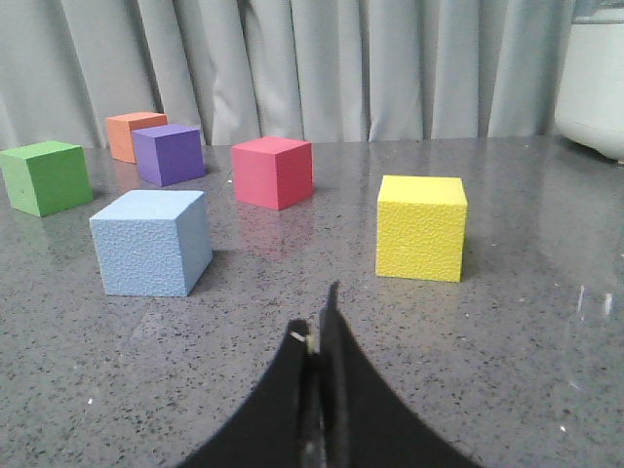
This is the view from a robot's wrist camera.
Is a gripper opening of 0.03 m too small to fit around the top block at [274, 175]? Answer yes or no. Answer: Yes
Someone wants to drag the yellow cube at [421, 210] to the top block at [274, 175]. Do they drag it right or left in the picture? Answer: Left
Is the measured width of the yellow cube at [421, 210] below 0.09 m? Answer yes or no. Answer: Yes
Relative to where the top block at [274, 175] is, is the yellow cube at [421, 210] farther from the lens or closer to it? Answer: Closer
